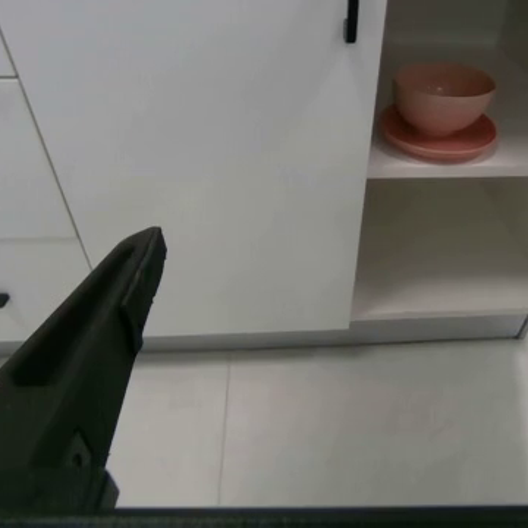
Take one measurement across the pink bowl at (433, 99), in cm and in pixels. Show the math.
Real size ≈ 12.8 cm
Edge pixels: (395, 99), (490, 99)
Apparent size = 490 - 395 = 95 px
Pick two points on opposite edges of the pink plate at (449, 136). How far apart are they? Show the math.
Real size ≈ 15.7 cm
Edge pixels: (382, 130), (494, 141)
Apparent size = √((494 - 382)² + (141 - 130)²) = 113 px
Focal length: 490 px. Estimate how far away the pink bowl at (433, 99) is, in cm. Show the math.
Distance = focal length · real size / apparent size = 490 · 12.8 / 95 = 66.0 cm
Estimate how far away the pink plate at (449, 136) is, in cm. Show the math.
Distance = focal length · real size / apparent size = 490 · 15.7 / 113 = 68.1 cm
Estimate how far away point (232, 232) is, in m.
0.67
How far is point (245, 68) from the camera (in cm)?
52.7
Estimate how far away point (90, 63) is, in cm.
51.1
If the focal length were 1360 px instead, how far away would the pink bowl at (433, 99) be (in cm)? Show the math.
Distance = focal length · real size / apparent size = 1360 · 12.8 / 95 = 183.2 cm
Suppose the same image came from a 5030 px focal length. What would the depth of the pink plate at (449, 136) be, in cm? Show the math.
Distance = focal length · real size / apparent size = 5030 · 15.7 / 113 = 698.9 cm
